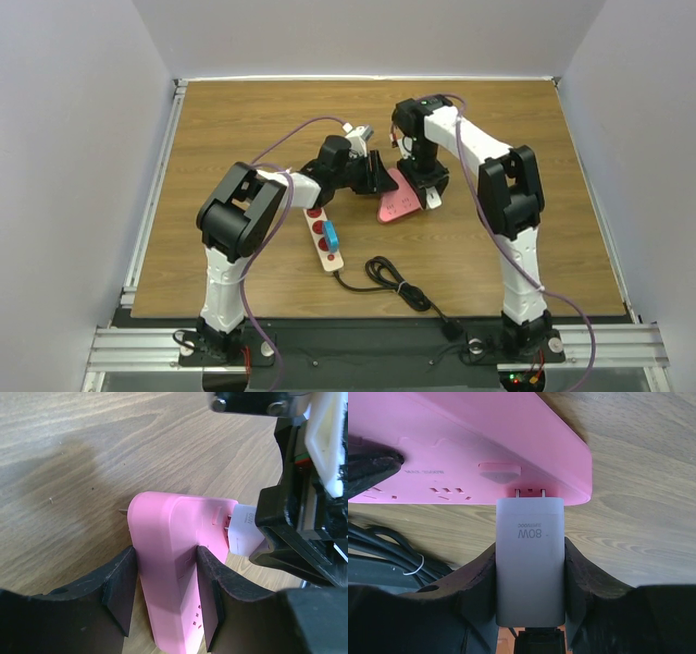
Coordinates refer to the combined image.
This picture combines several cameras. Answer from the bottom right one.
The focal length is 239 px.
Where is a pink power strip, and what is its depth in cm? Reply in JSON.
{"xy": [468, 436], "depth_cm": 7.0}
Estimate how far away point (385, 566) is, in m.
0.338
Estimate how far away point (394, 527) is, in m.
0.238
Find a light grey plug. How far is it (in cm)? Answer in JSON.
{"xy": [529, 570], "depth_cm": 10.3}
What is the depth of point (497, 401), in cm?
7.5
